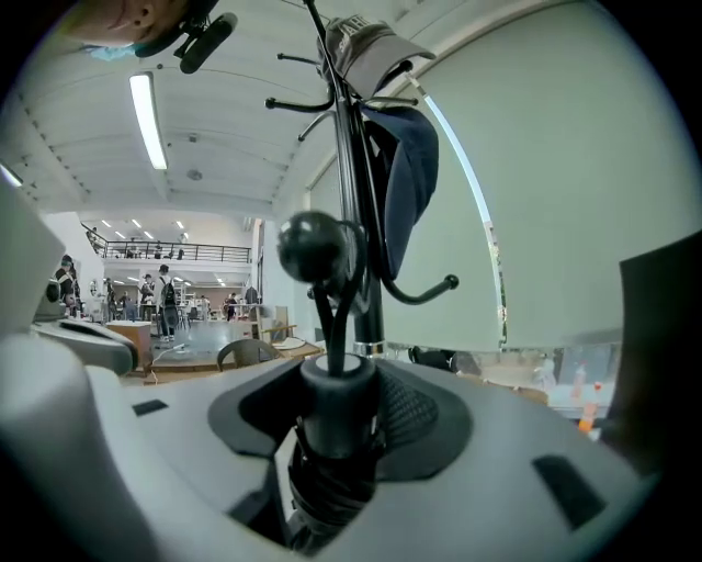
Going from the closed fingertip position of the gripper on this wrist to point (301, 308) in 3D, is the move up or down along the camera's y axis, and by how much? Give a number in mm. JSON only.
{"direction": "down", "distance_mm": 268}

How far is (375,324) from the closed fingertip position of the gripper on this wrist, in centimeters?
6.4

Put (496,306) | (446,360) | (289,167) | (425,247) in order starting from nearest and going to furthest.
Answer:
1. (496,306)
2. (446,360)
3. (425,247)
4. (289,167)

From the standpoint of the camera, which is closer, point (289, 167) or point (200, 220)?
point (289, 167)

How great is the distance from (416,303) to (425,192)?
4.98 inches

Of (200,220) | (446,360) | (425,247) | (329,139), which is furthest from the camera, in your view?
(200,220)

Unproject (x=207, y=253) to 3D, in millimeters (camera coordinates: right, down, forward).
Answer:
(-3470, -713, 3532)

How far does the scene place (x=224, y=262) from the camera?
12.240 ft

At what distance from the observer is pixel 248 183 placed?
217.3 centimetres

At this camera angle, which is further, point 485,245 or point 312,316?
point 312,316

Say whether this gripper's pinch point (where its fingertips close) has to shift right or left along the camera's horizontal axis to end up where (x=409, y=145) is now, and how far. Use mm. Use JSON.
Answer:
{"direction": "right", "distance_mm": 72}

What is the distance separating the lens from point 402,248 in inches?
6.31

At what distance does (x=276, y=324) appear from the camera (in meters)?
2.424

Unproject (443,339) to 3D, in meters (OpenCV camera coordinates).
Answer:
(0.493, 0.291, 0.724)

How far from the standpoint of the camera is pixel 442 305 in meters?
0.741

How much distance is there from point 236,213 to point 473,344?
11.038 ft

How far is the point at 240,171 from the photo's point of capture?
189.3 cm

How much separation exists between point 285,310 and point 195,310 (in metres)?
2.895

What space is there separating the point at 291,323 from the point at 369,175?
1.988 metres

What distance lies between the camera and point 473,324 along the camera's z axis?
2.025 feet

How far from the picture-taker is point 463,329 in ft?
2.134

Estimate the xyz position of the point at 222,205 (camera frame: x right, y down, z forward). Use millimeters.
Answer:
(-2026, -1253, 2273)

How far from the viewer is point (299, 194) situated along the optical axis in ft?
6.660

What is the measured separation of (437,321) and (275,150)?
2.452 metres

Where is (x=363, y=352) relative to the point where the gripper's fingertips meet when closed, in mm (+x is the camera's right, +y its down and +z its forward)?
(27, 19, 51)

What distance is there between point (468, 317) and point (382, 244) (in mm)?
735

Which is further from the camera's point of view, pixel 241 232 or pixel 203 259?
pixel 241 232
